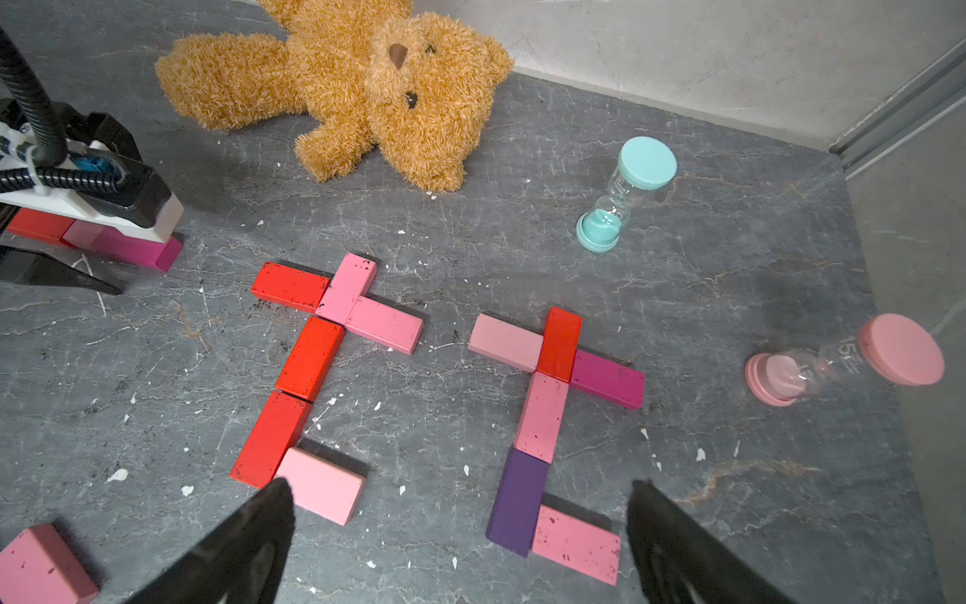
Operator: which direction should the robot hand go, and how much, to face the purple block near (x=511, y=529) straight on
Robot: Along its own axes, the gripper should go toward the purple block near (x=511, y=529) by 31 mm right and 152 mm down.
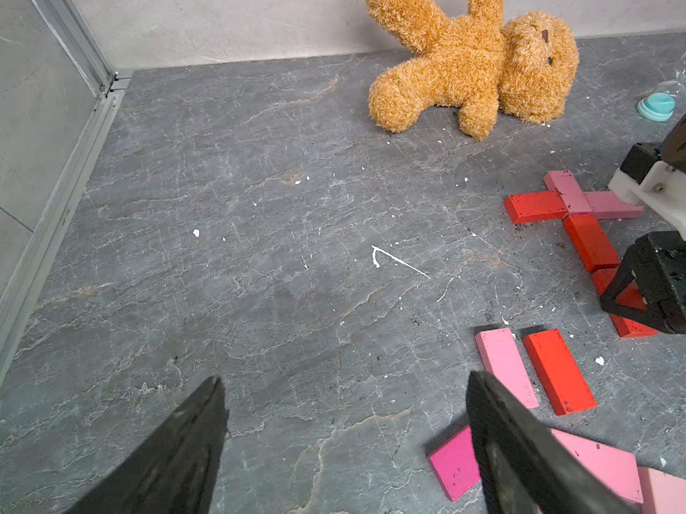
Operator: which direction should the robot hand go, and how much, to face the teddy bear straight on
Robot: Along its own axes, the gripper should go toward the teddy bear by 182 mm right and 65 mm up.
